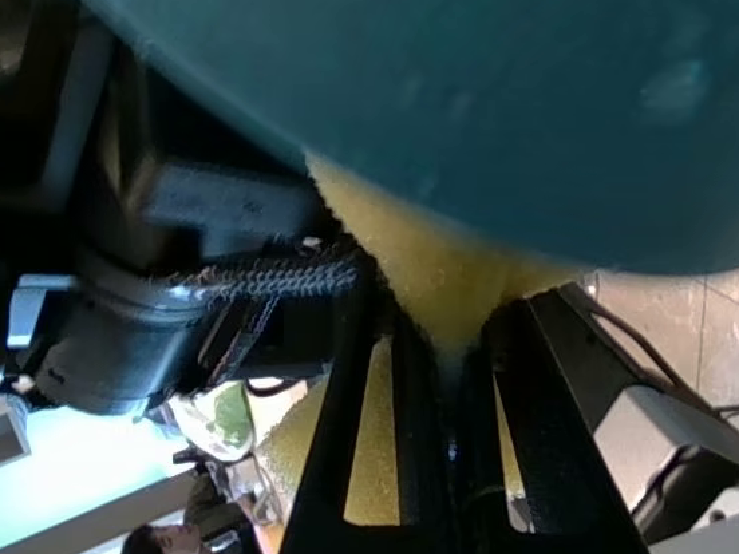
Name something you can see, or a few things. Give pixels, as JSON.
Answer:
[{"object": "sponge", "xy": [430, 269]}]

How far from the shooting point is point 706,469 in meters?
0.510

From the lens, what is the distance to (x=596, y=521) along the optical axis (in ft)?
0.290

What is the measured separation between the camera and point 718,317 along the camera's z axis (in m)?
1.696

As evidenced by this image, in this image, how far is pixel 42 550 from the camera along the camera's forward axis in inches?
156.46

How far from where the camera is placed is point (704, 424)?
0.530 meters

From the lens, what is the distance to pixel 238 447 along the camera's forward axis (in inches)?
72.86
